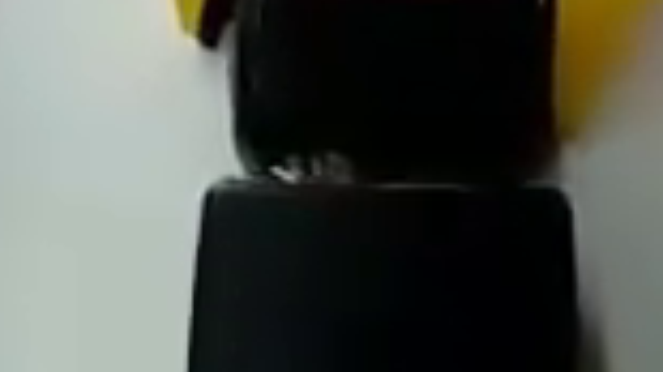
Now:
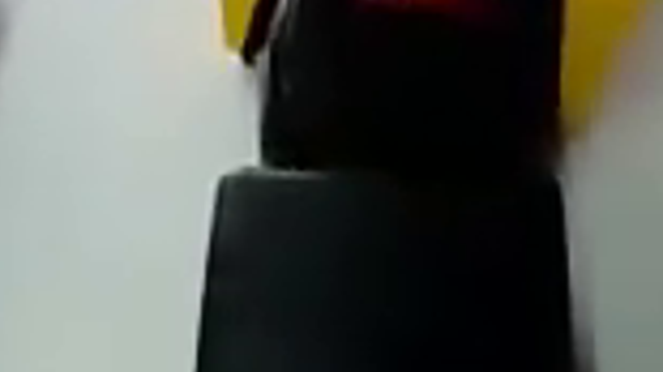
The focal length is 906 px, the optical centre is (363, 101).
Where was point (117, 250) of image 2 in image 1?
[110, 237]
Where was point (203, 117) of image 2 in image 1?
[195, 85]
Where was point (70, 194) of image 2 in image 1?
[59, 176]
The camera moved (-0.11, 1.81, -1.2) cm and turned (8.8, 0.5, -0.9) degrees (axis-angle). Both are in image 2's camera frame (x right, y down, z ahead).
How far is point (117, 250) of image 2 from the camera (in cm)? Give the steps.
Same point in image 1: (110, 237)
Lens distortion: too large to triangulate
Depth: about 15.1 cm
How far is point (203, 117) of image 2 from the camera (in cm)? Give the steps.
Same point in image 1: (195, 85)
Lens distortion: small
Without the rotation = (195, 85) rotated by (-8.8, -0.5, 0.9) degrees = (184, 222)
Disparity in y = 222 - 117 = 105 px
Pixels from centre = 222 - 101 = 121 px
Depth = (focal length * move down - pixels from centre * move ahead) / disparity = (906 * 1.81 - 121 * (-1.2)) / 105 = (1639.86 - (-145.2)) / 105 = 1785.06 / 105 = 17.0 cm
